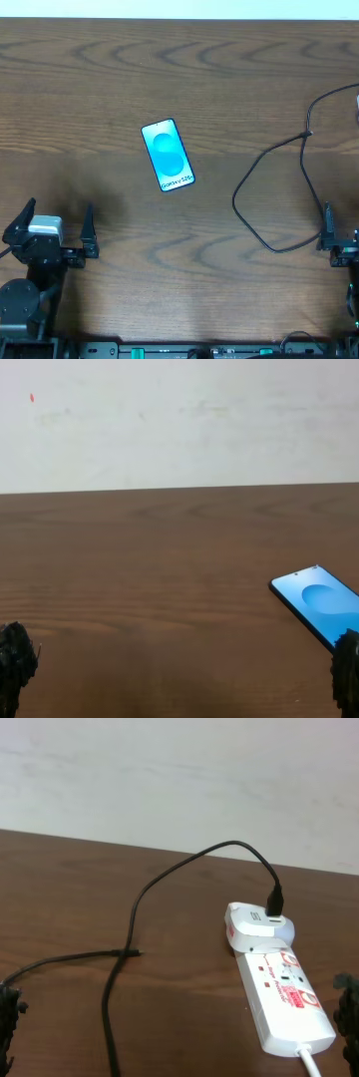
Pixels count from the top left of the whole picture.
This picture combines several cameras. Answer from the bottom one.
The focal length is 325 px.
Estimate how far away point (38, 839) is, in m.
0.570
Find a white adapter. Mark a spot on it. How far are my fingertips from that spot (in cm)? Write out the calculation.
Where the fingertips would meet: pixel (170, 1015), depth: about 9.5 cm
White adapter: pixel (250, 925), depth: about 32.8 cm
Ahead = object depth - fingertip depth = 32.8 - 9.5 = 23.3 cm
Right of the fingertips: about 8.2 cm
Down from the fingertips: about -0.5 cm
Straight-line distance = sqrt(ahead^2 + right^2 + down^2) = sqrt(23.3^2 + 8.2^2 + (-0.5)^2) = 24.7 cm
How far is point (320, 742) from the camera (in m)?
0.506
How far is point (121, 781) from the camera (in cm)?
54.1
